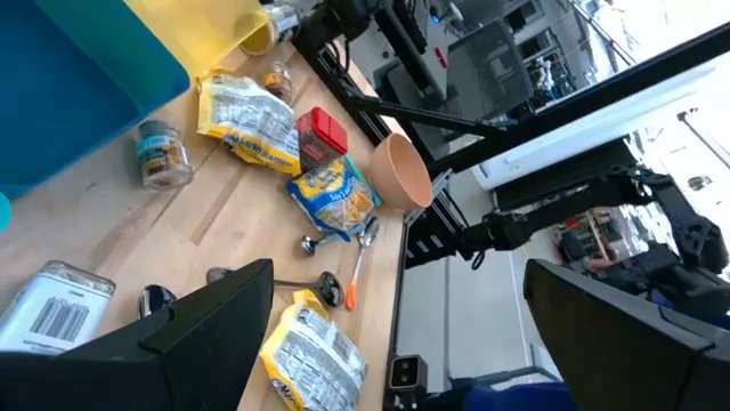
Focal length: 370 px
the ramen packet @ (244, 118)_width (inches): 3.3
lens-to-spice jar @ (323, 135) distance (inches): 18.5
the spice jar @ (323, 135) to the ramen packet @ (244, 118) straight line (inches): 3.9
